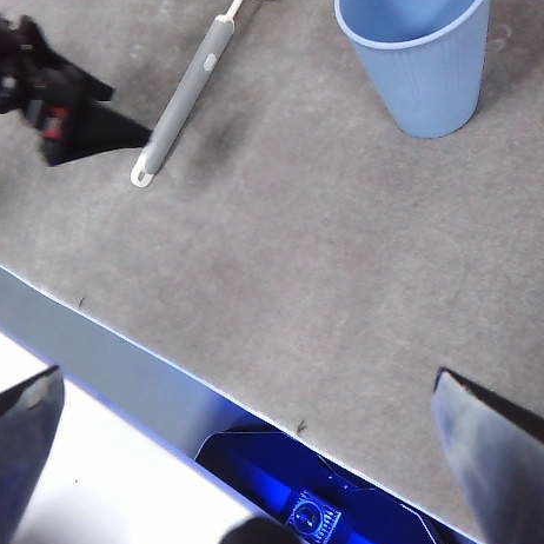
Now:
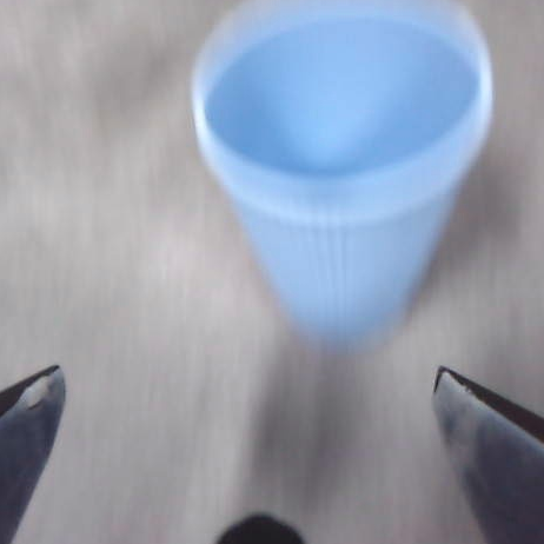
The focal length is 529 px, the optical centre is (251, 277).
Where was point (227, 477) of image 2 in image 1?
[353, 215]
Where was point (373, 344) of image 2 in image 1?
[447, 142]
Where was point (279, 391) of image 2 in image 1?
[386, 171]
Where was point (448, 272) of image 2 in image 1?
[506, 95]
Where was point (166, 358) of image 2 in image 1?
[321, 156]
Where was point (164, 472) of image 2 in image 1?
[319, 213]
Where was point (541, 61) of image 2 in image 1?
out of view
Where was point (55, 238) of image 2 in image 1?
[255, 87]
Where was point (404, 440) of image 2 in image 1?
[456, 195]
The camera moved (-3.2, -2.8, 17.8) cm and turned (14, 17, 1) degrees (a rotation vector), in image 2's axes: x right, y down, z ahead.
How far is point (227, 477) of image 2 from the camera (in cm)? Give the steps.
Match in image 1: (353, 215)
Lens distortion: small
Without the rotation = (353, 215) rotated by (-14, -17, -1) degrees = (194, 345)
Parallax in y = 345 - 477 = -132 px
Pixels from centre = 345 - 277 = 68 px
Depth = (focal length * move down - pixels from centre * move ahead) / parallax = (529 * (-2.8) - 68 * 17.8) / (-132) = (-1481.2 - 1210.4) / (-132) = -2691.6 / (-132) = 20.4 cm
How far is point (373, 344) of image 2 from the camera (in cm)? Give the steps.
Match in image 1: (447, 142)
Lens distortion: small
Without the rotation = (447, 142) rotated by (-14, -17, -1) degrees = (277, 277)
Parallax in x = 277 - 373 = -96 px
Pixels from centre = 277 - 251 = 26 px
Depth = (focal length * move right - pixels from centre * move ahead) / parallax = (529 * (-3.2) - 26 * 17.8) / (-96) = (-1692.8 - 462.8) / (-96) = -2155.6 / (-96) = 22.5 cm
